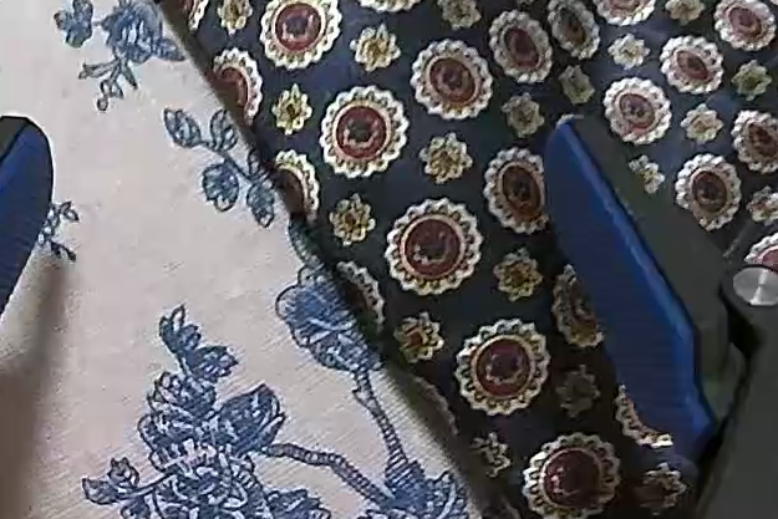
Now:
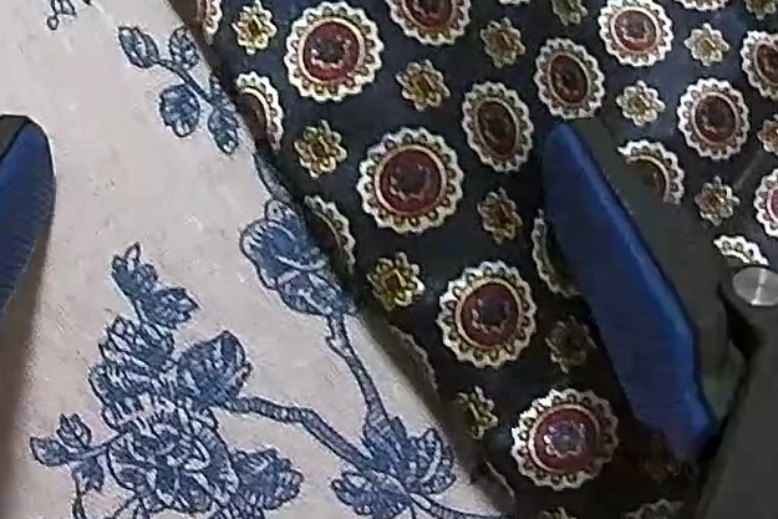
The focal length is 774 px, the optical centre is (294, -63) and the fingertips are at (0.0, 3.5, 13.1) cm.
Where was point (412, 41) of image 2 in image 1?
[436, 118]
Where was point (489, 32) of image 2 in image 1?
[511, 106]
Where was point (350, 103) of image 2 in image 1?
[378, 179]
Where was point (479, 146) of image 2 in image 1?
[501, 210]
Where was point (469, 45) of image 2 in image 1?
[493, 117]
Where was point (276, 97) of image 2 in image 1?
[312, 173]
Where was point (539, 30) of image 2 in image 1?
[553, 106]
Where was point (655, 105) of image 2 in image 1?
[655, 178]
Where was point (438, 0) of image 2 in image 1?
[462, 78]
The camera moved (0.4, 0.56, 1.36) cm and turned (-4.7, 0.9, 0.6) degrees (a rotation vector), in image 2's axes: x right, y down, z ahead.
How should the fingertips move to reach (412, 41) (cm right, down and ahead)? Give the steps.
Same point in image 1: (436, 118)
Lens distortion: too large to triangulate
Depth: about 12.8 cm
Right of the camera = (x - centre x) * depth / focal length = (412 - 294) * 12.8 / 774 = 2.0 cm
Down from the camera = (y - centre y) * depth / focal length = (41 - (-63)) * 12.8 / 774 = 1.7 cm
Offset = (right, down, depth) - fingertips = (2.0, 1.7, 12.8) - (0.0, 3.5, 13.1) = (2.0, -1.8, -0.3) cm
Between the fingers? maybe
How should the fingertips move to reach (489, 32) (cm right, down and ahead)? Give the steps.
Same point in image 1: (511, 106)
Lens distortion: too large to triangulate
Depth: about 13.2 cm
Right of the camera = (x - centre x) * depth / focal length = (489 - 294) * 13.2 / 774 = 3.3 cm
Down from the camera = (y - centre y) * depth / focal length = (32 - (-63)) * 13.2 / 774 = 1.6 cm
Offset = (right, down, depth) - fingertips = (3.3, 1.6, 13.2) - (0.0, 3.5, 13.1) = (3.3, -1.9, 0.1) cm
Between the fingers? maybe
